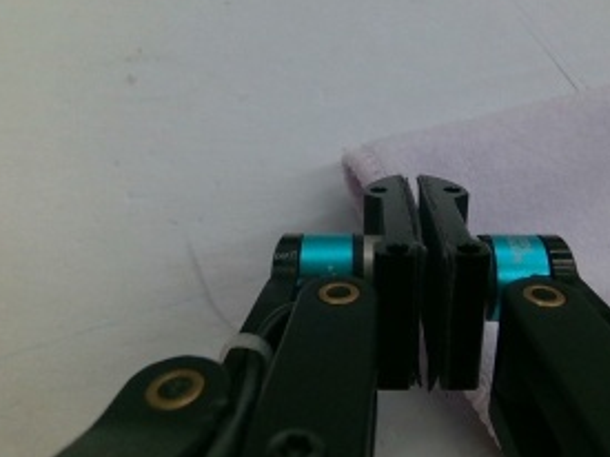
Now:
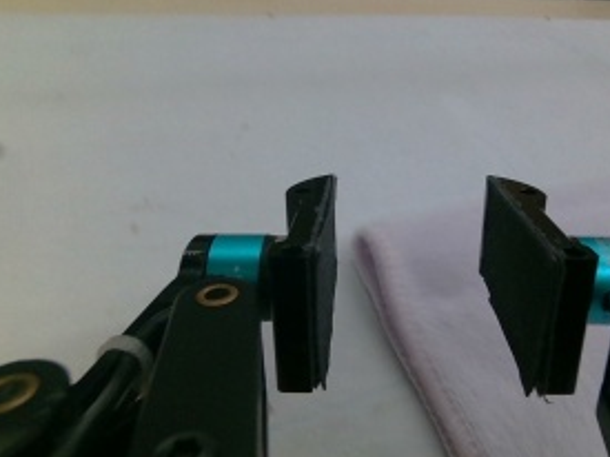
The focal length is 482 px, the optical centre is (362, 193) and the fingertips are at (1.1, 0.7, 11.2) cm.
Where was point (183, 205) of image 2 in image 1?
[180, 56]
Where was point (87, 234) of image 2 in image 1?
[82, 85]
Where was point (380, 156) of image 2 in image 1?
[388, 10]
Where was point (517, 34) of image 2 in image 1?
out of view
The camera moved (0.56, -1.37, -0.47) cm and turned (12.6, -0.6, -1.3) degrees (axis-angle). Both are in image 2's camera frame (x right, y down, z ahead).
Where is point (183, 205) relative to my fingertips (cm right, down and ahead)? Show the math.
In image 1: (180, 56)
Lens distortion: small
With the camera's turn undone = (180, 56) rotated by (-12.6, 0.6, 1.3) degrees = (194, 162)
Disparity in y = 162 - 205 = -43 px
Pixels from centre = 162 - 193 = -31 px
Depth = (focal length * move down - pixels from centre * move ahead) / disparity = (482 * (-1.37) - (-31) * (-0.47)) / (-43) = (-660.34 - 14.57) / (-43) = -674.91 / (-43) = 15.7 cm
Right of the camera = (x - centre x) * depth / focal length = (183 - 362) * 15.7 / 482 = -5.8 cm
Down from the camera = (y - centre y) * depth / focal length = (205 - 193) * 15.7 / 482 = 0.4 cm
From the fingertips = (right, down, depth) - fingertips = (-5.8, 0.4, 15.7) - (1.1, 0.7, 11.2) = (-6.9, -0.3, 4.5) cm
If I closed now, would that point be between the fingertips? no
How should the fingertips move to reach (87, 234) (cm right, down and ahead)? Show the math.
In image 1: (82, 85)
Lens distortion: small
With the camera's turn undone = (82, 85) rotated by (-12.6, 0.6, 1.3) degrees = (97, 187)
Disparity in y = 187 - 234 = -47 px
Pixels from centre = 187 - 193 = -6 px
Depth = (focal length * move down - pixels from centre * move ahead) / disparity = (482 * (-1.37) - (-6) * (-0.47)) / (-47) = (-660.34 - 2.82) / (-47) = -663.16 / (-47) = 14.1 cm
Right of the camera = (x - centre x) * depth / focal length = (87 - 362) * 14.1 / 482 = -8.0 cm
Down from the camera = (y - centre y) * depth / focal length = (234 - 193) * 14.1 / 482 = 1.2 cm
From the fingertips = (right, down, depth) - fingertips = (-8.0, 1.2, 14.1) - (1.1, 0.7, 11.2) = (-9.1, 0.5, 2.9) cm
If I closed now, would that point be between the fingertips? no
